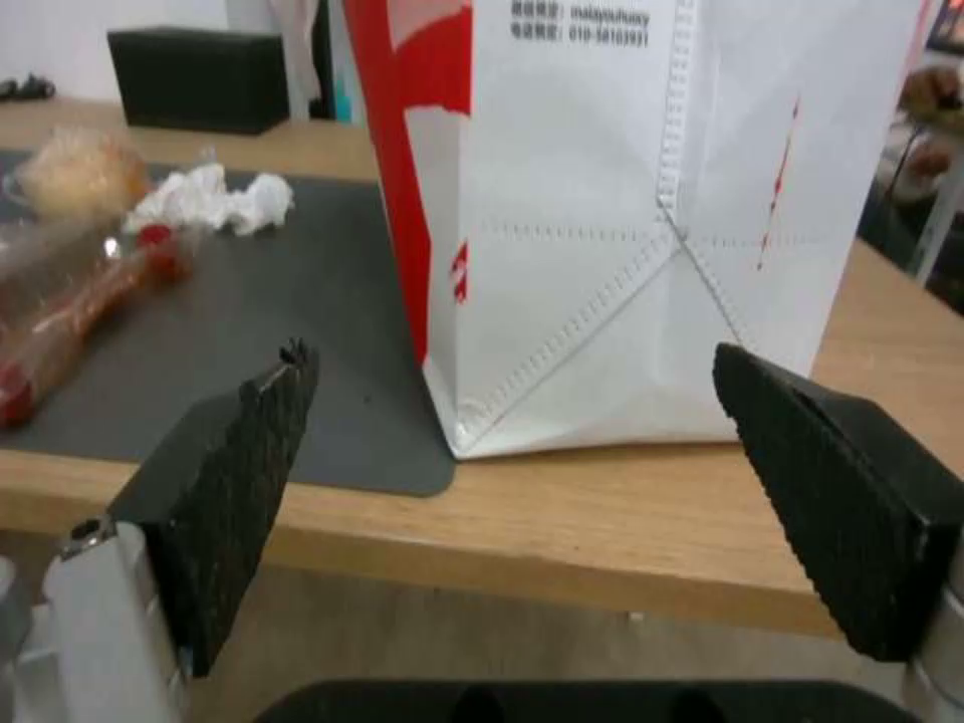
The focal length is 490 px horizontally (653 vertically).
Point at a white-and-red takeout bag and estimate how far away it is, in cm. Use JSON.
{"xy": [643, 223], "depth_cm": 22.5}
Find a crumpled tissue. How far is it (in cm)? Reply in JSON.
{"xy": [215, 199], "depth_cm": 47.5}
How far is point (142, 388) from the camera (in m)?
0.306
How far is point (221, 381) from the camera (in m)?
0.315
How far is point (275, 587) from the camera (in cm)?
110.6
